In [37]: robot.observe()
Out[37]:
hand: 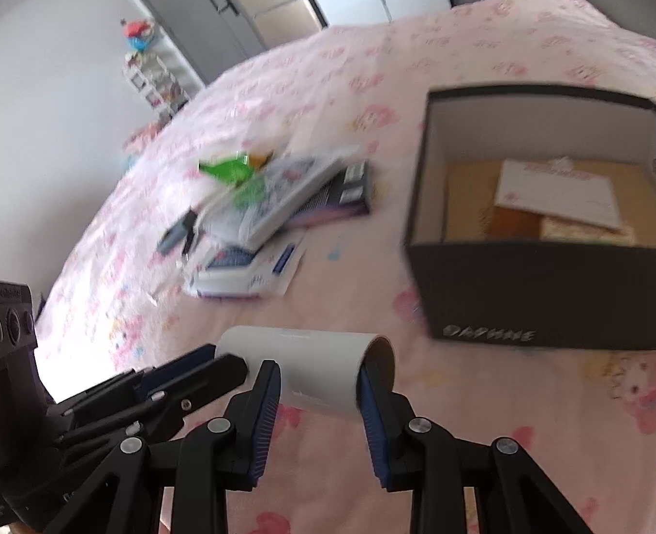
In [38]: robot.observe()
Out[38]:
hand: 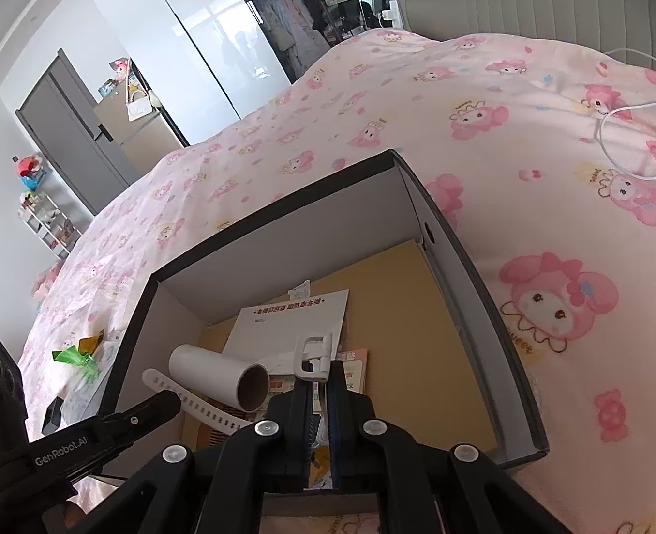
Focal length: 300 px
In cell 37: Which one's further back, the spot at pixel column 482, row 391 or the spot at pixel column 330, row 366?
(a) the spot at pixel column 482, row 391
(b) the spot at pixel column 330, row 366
a
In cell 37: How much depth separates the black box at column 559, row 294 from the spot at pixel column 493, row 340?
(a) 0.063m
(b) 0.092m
a
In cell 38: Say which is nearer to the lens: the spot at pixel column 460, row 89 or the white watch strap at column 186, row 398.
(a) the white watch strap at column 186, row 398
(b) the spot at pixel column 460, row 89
a
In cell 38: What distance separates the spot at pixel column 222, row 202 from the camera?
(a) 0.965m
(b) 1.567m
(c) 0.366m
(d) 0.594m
d
